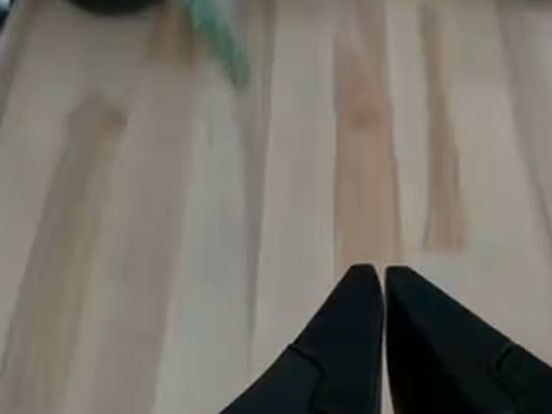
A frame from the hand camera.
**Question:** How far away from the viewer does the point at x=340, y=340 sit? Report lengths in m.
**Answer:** 0.077 meters

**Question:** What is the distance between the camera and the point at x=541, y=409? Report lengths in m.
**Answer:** 0.059 meters

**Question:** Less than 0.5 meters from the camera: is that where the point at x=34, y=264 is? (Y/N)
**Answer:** Y

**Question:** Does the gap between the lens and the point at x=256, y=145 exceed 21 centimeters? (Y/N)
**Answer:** Y

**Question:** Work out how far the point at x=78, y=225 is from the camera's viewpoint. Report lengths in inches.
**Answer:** 14.6 inches

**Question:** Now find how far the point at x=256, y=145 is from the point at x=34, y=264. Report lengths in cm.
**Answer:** 14.9 centimeters

